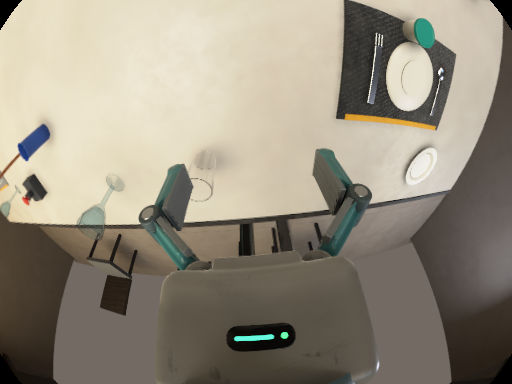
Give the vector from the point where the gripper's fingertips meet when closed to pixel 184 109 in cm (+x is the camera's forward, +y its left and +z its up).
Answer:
(20.6, 14.8, 15.7)

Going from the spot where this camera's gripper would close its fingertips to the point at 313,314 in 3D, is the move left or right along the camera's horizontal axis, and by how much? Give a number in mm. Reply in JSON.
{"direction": "right", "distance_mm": 20}

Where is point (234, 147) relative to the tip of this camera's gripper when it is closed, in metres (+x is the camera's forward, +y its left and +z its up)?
(0.285, 0.047, 0.087)

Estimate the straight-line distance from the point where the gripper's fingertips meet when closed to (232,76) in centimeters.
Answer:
26.9

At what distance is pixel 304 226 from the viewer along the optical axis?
204.4 centimetres

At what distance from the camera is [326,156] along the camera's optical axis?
116 mm

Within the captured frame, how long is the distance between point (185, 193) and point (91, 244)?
377.0 cm

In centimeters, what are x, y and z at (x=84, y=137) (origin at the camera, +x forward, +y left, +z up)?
(33.4, 48.0, 15.3)

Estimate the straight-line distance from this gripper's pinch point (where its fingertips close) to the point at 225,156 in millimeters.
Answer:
316

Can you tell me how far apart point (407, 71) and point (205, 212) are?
0.704 m

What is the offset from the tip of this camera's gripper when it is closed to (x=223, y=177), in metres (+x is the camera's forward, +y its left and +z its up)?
(0.347, 0.083, 0.020)

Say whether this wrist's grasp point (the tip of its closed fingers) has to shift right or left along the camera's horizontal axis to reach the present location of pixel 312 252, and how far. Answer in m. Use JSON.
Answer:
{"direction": "right", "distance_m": 0.027}

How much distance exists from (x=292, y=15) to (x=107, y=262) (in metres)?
2.716

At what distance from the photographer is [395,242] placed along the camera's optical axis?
9.434ft

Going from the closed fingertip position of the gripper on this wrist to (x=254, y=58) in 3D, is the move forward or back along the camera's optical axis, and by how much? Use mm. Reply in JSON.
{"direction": "forward", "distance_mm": 145}

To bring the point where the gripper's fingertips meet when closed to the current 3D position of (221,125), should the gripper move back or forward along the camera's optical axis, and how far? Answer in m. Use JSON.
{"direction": "forward", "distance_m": 0.242}

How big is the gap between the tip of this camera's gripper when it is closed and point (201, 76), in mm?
281

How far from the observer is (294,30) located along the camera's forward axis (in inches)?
9.42

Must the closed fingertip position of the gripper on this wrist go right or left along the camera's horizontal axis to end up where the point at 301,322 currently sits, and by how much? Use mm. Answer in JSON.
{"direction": "right", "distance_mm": 17}

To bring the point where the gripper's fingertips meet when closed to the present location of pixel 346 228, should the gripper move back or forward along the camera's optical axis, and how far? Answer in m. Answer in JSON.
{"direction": "back", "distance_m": 0.051}
